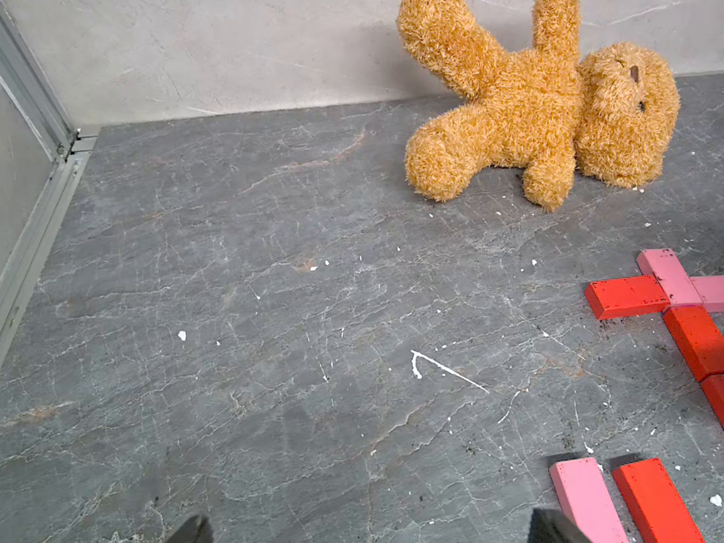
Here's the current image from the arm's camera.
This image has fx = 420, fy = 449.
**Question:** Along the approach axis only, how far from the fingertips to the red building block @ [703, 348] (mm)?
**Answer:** 223

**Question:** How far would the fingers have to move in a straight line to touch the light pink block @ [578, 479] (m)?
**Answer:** 0.238

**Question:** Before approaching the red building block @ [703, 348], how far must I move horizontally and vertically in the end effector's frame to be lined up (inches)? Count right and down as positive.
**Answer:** [+10.4, +3.6]

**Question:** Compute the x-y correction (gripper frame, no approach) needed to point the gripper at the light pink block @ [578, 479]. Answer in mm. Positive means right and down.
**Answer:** [+137, +137]

